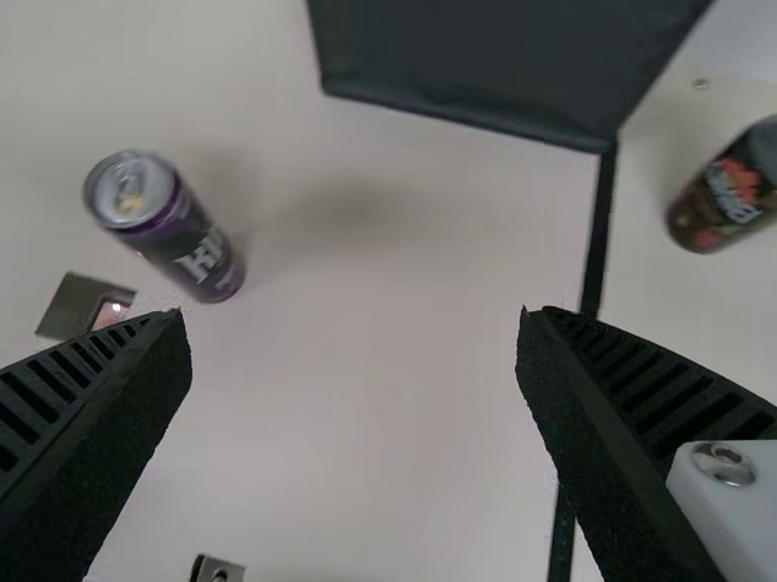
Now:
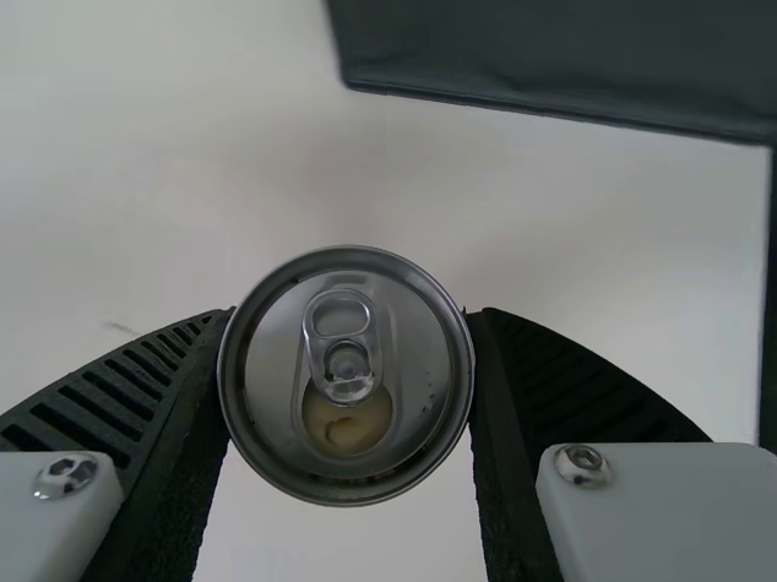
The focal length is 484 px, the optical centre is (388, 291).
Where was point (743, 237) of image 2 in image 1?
[582, 210]
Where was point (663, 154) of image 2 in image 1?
[534, 155]
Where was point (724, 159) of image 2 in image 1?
[574, 162]
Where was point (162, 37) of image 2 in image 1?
[207, 52]
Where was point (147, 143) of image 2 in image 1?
[187, 116]
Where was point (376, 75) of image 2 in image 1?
[348, 87]
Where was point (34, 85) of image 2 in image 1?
[114, 72]
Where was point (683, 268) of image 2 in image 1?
[540, 226]
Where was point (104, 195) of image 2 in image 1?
[151, 146]
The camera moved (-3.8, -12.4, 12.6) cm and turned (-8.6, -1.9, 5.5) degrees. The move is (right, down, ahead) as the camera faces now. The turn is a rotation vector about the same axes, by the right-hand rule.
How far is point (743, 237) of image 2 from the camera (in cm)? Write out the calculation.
Same point in image 1: (582, 210)
Lens distortion: small
Corrected for the turn = (582, 210) rotated by (8.6, 1.9, -5.5) degrees = (597, 111)
Parallax in x = 597 - 743 = -146 px
Pixels from centre = 597 - 388 = 209 px
Depth = (focal length × move right - pixels from centre × move ahead) / parallax = (484 × (-3.8) - 209 × 12.6) / (-146) = (-1839.2 - 2633.4) / (-146) = -4472.6 / (-146) = 30.6 cm
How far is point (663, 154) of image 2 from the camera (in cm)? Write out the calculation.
Same point in image 1: (534, 155)
Lens distortion: small
Corrected for the turn = (534, 155) rotated by (8.6, 1.9, -5.5) degrees = (543, 55)
Parallax in x = 543 - 663 = -120 px
Pixels from centre = 543 - 388 = 155 px
Depth = (focal length × move right - pixels from centre × move ahead) / parallax = (484 × (-3.8) - 155 × 12.6) / (-120) = (-1839.2 - 1953) / (-120) = -3792.2 / (-120) = 31.6 cm
